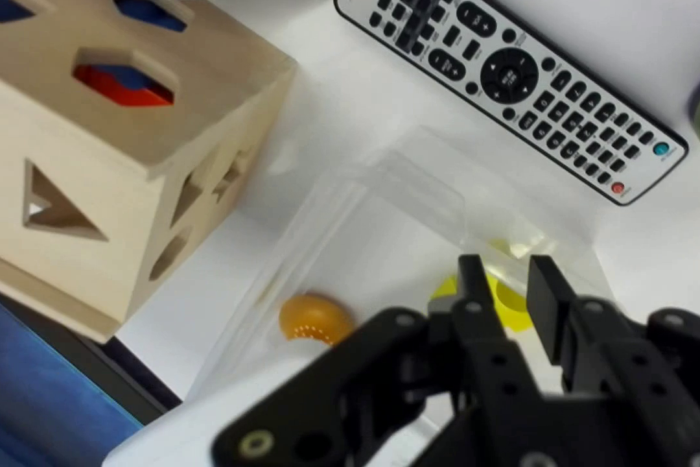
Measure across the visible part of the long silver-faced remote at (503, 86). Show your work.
Real size: about 4.6 cm
Opposite edges: (485, 114), (537, 39)
Size in the image = sqrt((537 - 485)^2 + (114 - 39)^2) = 91 px
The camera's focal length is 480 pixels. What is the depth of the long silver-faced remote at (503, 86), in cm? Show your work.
Distance from the camera = focal length * real size / size in the image = 480 * 4.6 / 91 = 24.3 cm
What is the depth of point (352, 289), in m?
0.394
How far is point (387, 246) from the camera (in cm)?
35.9
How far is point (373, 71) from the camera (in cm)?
28.2
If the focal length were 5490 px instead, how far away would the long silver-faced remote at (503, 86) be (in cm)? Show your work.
Distance from the camera = focal length * real size / size in the image = 5490 * 4.6 / 91 = 277.5 cm
